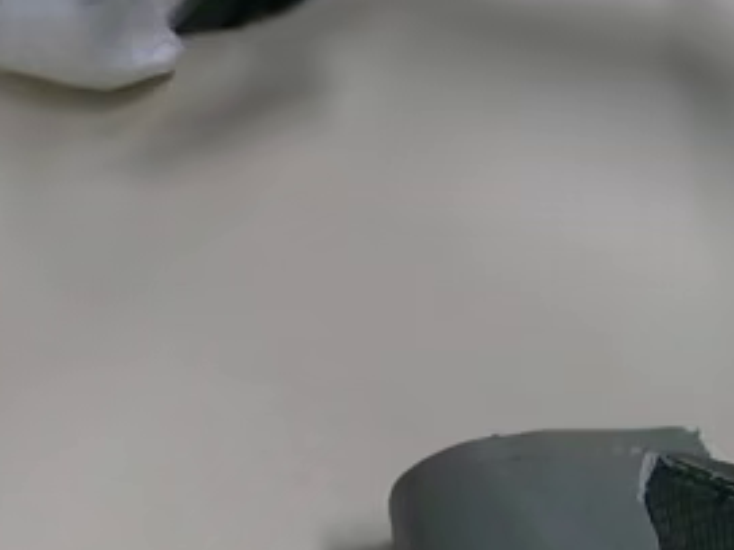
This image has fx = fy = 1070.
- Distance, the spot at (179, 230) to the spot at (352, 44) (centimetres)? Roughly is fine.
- 10 cm.
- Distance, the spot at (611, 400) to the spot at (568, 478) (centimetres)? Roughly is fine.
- 6 cm.
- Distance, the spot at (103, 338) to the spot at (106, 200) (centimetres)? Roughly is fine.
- 5 cm.
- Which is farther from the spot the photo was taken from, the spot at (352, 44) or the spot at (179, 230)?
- The spot at (352, 44).
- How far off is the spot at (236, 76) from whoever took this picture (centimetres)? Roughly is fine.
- 34 cm.
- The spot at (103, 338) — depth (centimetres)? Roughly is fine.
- 26 cm.
